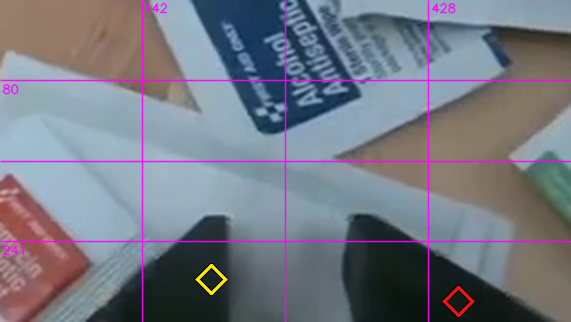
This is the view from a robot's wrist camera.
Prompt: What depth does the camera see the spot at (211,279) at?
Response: about 8.6 centimeters

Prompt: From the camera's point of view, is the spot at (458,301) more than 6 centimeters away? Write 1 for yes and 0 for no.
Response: 1

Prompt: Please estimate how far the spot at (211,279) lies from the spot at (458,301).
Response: about 2.9 centimeters

